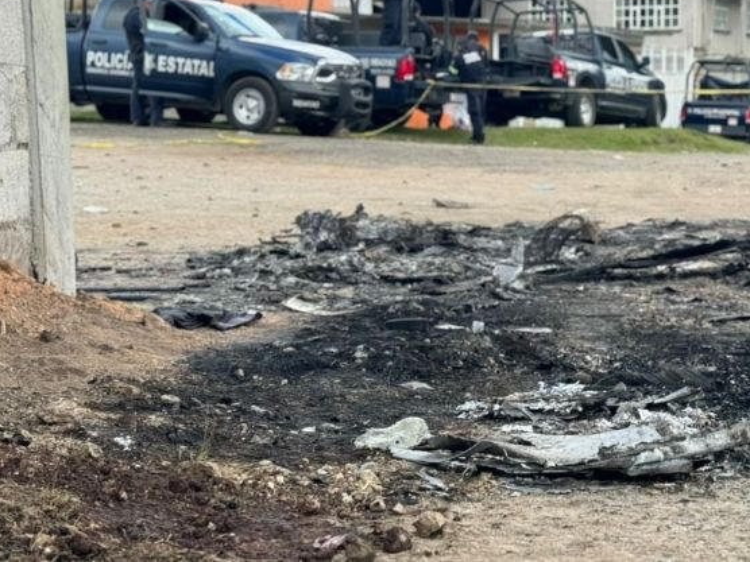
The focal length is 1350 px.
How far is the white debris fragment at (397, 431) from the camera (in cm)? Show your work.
Opposite edges: (355, 447), (428, 424)
Actual size ≈ 25.7 cm
Apparent size = √((428 − 355)² + (447 − 424)²) = 77 px
Depth = focal length × actual size / apparent size = 1350 × 25.7 / 77 = 450.6 cm
